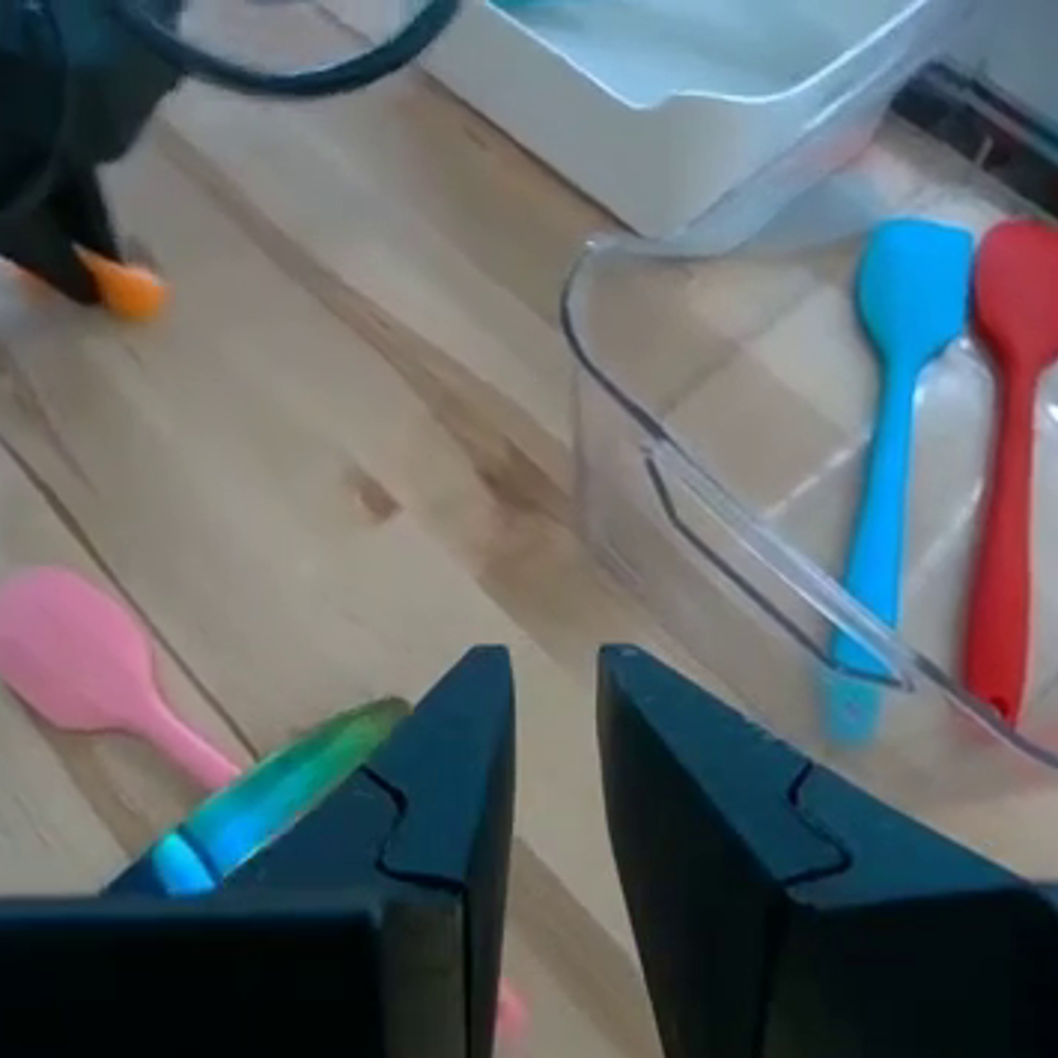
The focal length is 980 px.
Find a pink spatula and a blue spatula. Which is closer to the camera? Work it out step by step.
Pink spatula: at (52, 636), depth: about 30.4 cm
Blue spatula: at (913, 269), depth: about 35.6 cm
Compare the depths: 30.4 < 35.6
Closer: pink spatula
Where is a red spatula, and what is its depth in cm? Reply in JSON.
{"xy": [1032, 254], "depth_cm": 35.9}
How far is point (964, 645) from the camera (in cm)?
30.0
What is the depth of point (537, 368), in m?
0.35
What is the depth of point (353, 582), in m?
0.31
